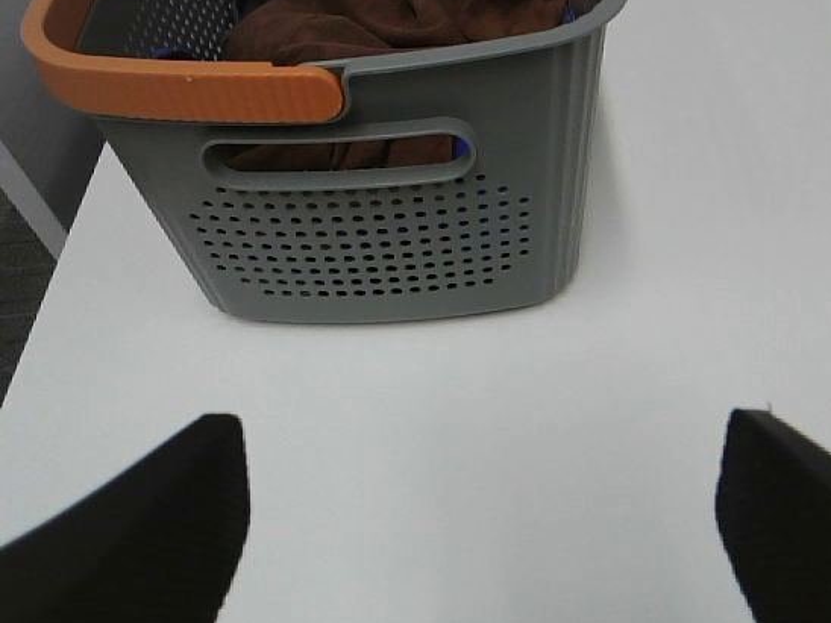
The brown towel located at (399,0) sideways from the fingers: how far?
48 mm left
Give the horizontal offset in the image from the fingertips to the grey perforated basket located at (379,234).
48 mm left
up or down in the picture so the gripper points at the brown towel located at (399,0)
Up
